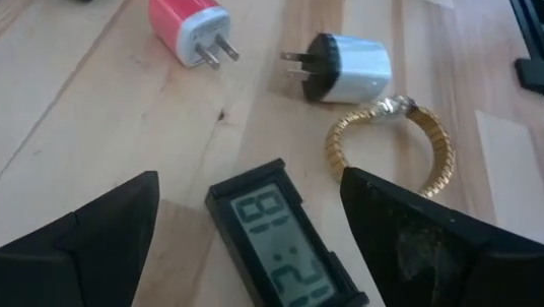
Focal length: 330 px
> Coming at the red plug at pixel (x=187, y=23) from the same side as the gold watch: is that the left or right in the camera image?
Right
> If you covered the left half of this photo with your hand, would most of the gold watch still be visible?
Yes
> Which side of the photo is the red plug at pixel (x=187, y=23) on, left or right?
Left
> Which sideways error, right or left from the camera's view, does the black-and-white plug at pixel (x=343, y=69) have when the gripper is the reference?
Right
